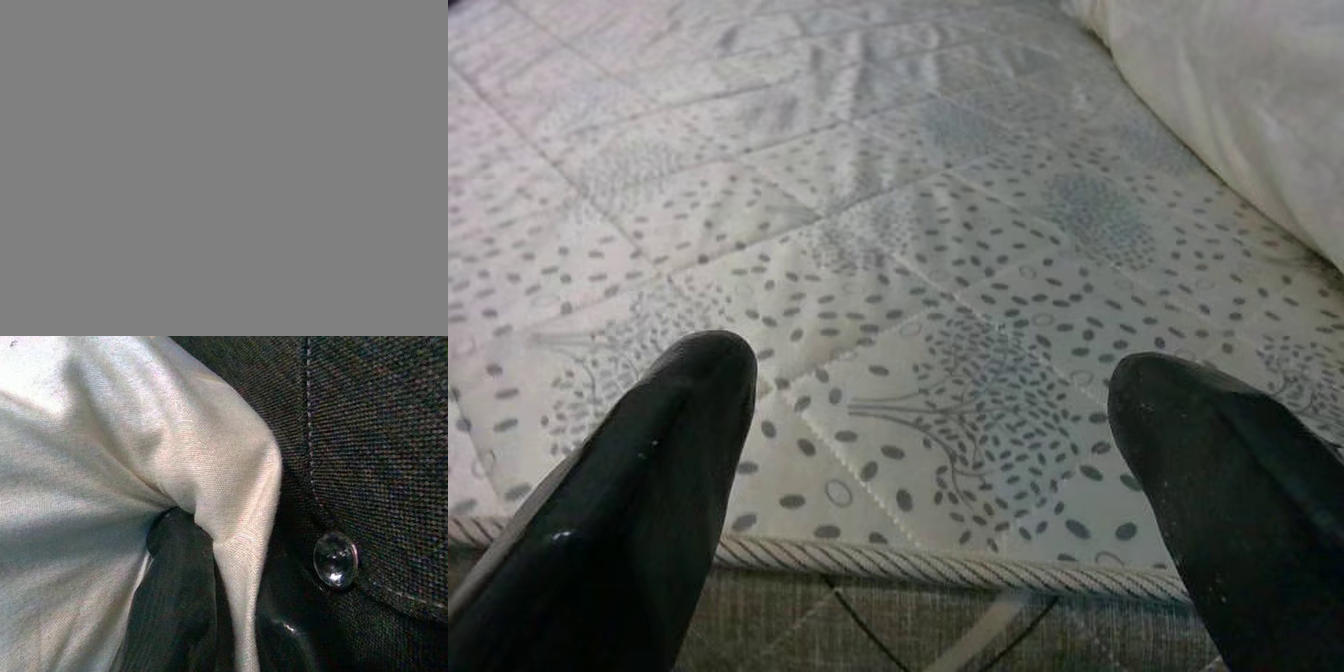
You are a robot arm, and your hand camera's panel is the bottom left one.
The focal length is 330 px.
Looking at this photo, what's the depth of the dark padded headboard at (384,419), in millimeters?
Roughly 62 mm
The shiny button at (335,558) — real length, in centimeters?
Roughly 1.4 cm
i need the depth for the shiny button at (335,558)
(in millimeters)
Roughly 76 mm
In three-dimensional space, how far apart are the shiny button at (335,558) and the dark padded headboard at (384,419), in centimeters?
Roughly 3.2 cm
